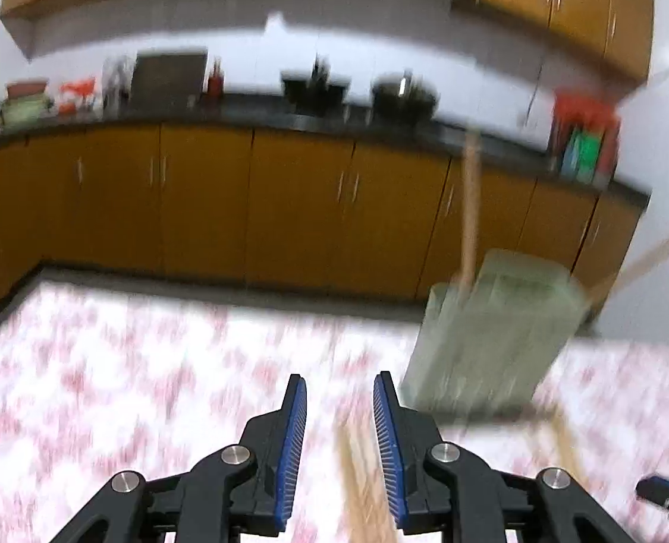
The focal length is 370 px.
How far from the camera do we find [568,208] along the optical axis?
1.429 meters

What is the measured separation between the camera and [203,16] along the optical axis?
58.92 inches

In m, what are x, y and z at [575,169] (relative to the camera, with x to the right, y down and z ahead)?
(1.288, -0.569, 1.615)

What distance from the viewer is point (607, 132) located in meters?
1.542

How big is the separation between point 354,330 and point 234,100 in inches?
66.07

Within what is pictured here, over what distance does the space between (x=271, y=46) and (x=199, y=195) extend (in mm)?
900

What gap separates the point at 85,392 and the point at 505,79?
2176 millimetres

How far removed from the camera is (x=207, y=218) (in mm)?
1432

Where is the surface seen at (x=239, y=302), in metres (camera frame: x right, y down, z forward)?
(-0.410, 0.129, 1.544)

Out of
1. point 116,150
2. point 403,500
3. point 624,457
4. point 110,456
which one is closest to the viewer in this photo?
point 403,500

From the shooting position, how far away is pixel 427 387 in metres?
0.292

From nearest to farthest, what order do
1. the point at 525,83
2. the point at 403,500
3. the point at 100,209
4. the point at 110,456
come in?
1. the point at 403,500
2. the point at 110,456
3. the point at 100,209
4. the point at 525,83

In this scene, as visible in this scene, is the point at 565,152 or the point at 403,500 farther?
the point at 565,152

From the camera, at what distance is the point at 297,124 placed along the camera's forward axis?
50.42 inches

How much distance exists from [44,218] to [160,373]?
1.675 meters

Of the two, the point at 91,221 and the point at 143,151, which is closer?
the point at 143,151

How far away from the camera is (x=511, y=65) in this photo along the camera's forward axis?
163.5 cm

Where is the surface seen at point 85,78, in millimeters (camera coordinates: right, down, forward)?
(-1452, -1151, 1557)

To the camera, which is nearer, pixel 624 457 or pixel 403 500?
pixel 403 500

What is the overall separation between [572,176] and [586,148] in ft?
1.075

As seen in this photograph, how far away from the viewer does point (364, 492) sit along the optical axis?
245 mm

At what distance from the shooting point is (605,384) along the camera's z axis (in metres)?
0.395

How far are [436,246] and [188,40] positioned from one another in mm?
1646
